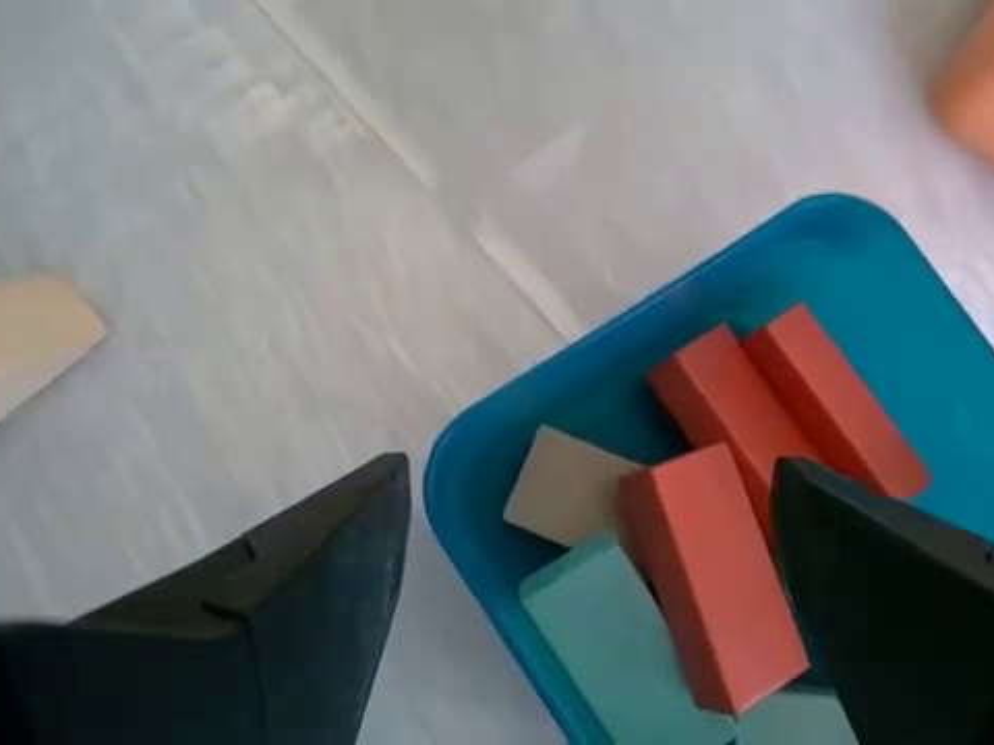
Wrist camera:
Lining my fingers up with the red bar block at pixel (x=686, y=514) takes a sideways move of 27 mm right.
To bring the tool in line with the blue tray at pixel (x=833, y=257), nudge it right.
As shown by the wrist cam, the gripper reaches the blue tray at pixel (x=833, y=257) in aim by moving up.
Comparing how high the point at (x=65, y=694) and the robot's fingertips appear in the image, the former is lower.
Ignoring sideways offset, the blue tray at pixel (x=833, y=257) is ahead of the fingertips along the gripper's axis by 76 mm.
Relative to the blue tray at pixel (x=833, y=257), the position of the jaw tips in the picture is lower.
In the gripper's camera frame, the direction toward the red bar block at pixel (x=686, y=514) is down.
